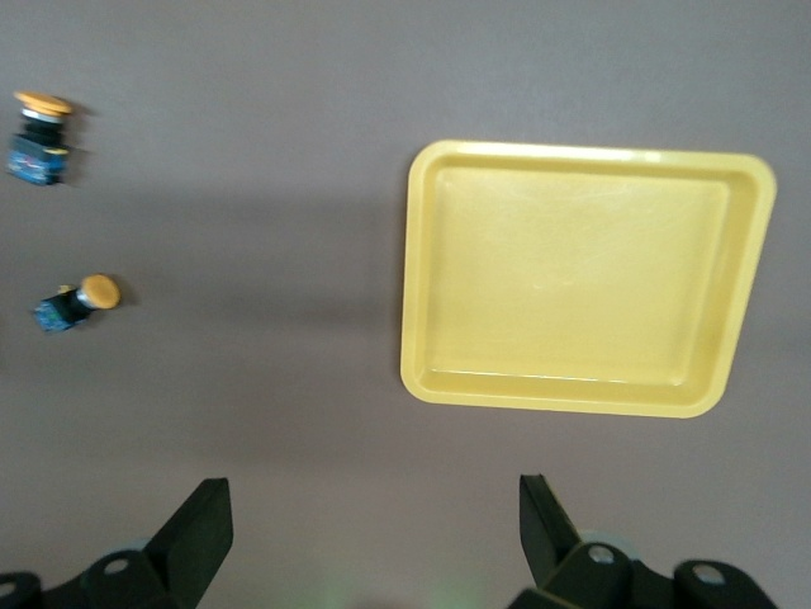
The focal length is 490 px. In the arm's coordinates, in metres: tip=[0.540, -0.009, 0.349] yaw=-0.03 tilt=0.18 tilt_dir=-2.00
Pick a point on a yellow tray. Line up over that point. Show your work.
Yellow tray: at (583, 292)
Spot straight below the gripper: (417, 272)
Gap right in the picture ≈ 0.169 m
Gap up in the picture ≈ -0.026 m
Picture right, in the arm's axes = (cos(yaw), sin(yaw)) = (cos(-0.03), sin(-0.03)) = (1.000, -0.030)
Picture up, in the arm's axes = (-sin(yaw), cos(yaw)) = (0.030, 1.000)
Move = gap right × picture right + gap up × picture up = 0.169 × (1.000, -0.030) + (-0.026) × (0.030, 1.000) = (0.168, -0.031) m
Goal = tip + move = (0.540, -0.009) + (0.168, -0.031) = (0.708, -0.040) m
Distance to move = √(0.168² + (-0.031)²) = 0.171 m
Lined up before the move (within 0.02 m)? 0.171 ≥ 0.02, so no
